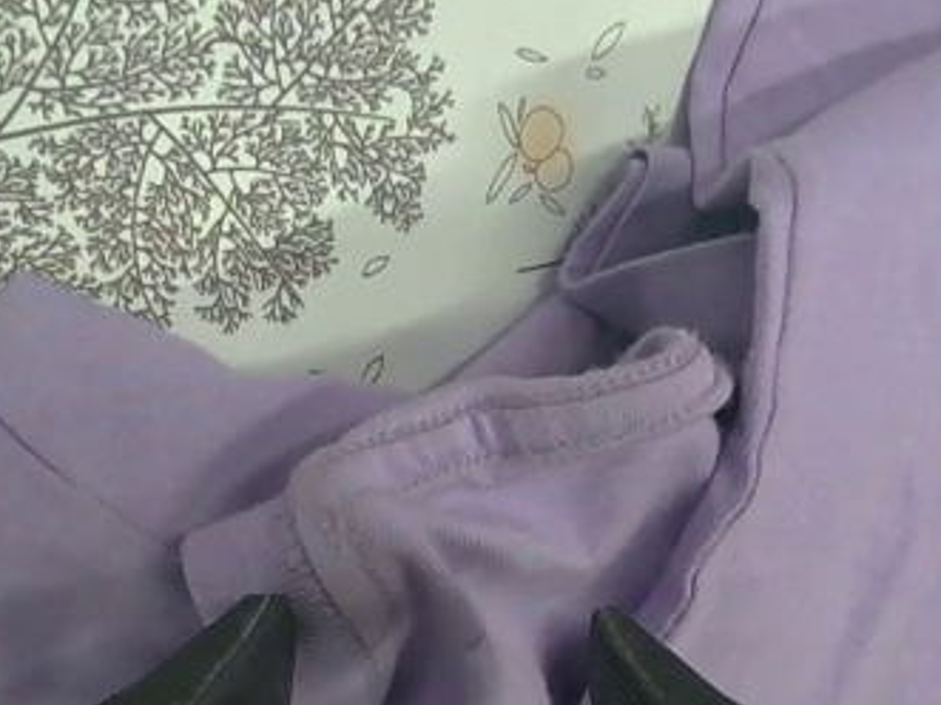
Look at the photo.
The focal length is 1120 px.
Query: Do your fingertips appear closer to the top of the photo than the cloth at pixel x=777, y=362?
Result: No.
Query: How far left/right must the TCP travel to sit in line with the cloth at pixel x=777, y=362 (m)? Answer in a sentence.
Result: The left/right gap between the gripper fingers and the cloth measures 0.055m to the right.
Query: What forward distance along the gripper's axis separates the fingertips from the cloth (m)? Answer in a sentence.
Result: Looking down the gripper's axis, the fingertips are behind the cloth by 0.049m.
